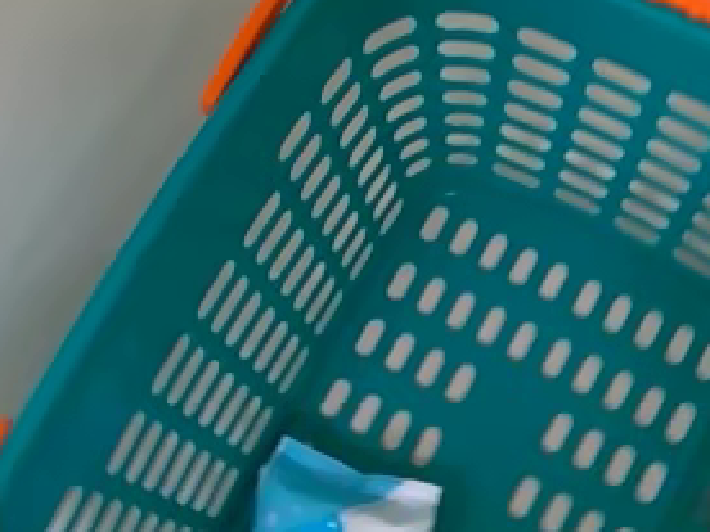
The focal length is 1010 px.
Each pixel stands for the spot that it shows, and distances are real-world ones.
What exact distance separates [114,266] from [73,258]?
0.12 meters

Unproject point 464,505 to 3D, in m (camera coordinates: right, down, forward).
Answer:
(0.056, 0.122, 0.501)

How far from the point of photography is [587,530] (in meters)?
0.49

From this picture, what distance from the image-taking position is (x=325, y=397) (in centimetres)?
52.5

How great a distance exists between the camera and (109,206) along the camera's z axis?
45.9 cm

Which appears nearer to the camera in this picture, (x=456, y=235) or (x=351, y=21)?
(x=351, y=21)

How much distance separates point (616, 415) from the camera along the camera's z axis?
0.51 metres

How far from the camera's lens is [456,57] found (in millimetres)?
452

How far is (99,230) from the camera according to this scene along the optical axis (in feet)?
1.51

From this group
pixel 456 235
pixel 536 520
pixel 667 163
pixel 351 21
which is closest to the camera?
pixel 351 21

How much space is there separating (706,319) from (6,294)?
34.0 cm

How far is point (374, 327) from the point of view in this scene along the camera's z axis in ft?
1.75

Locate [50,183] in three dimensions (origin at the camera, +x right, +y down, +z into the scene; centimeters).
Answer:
(-12.4, -3.3, 42.2)

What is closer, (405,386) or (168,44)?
(168,44)

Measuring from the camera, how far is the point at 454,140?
512 millimetres

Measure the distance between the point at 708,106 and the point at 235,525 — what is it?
0.973 ft

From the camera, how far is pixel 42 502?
13.53 inches

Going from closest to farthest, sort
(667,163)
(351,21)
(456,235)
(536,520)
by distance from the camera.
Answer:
(351,21)
(667,163)
(536,520)
(456,235)

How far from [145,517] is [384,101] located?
0.21 metres

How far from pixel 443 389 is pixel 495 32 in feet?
0.61

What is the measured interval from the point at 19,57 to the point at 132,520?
0.608ft

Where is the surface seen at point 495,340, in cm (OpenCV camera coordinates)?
(7.4, 4.0, 52.6)
